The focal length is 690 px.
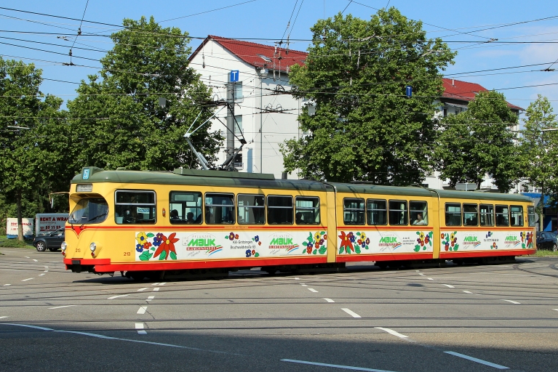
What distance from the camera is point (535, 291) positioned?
1642 centimetres

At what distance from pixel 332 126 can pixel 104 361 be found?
3094cm

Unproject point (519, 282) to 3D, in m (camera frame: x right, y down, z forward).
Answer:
(6.63, 2.67, 19.12)

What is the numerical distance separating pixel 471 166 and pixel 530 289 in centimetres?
3193

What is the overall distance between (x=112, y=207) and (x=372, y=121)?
21.2m

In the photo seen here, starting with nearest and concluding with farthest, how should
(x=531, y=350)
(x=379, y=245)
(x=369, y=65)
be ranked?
(x=531, y=350) < (x=379, y=245) < (x=369, y=65)

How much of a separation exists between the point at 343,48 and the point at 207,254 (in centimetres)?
2071

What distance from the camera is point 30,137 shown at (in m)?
44.8

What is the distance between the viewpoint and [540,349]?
27.6 feet

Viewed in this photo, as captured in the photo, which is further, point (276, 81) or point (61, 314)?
point (276, 81)

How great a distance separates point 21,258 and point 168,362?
27.7 m

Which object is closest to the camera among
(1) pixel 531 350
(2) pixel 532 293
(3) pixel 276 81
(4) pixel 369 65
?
(1) pixel 531 350

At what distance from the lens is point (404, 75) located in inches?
1469

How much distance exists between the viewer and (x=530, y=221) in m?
30.6

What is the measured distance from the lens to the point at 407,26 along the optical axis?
38074 mm

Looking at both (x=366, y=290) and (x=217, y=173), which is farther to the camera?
(x=217, y=173)

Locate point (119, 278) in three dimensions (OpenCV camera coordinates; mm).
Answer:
(-4720, 2747, 20409)

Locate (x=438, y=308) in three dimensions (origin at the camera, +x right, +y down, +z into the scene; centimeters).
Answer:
(295, 227, 1284)

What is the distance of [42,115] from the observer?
147 ft

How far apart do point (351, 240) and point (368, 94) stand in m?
14.9

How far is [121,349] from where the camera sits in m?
8.00

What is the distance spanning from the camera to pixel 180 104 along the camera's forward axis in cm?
3938

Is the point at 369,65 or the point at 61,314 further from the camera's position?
the point at 369,65
